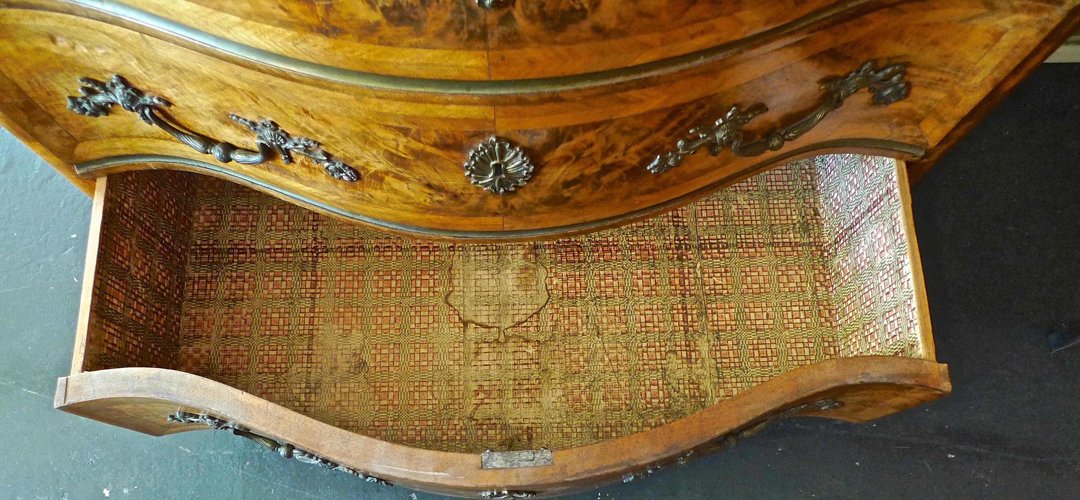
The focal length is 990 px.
What's the camera-distance offset of the metal latch plate at (515,459) beyond the decorative brass rosette at (498,165)?
12.8 cm

How far back from the lens is the brass hardware at (198,142)?
77.1 cm

What's the distance to the spot at pixel (494,65) from the camera position?
63.7 cm

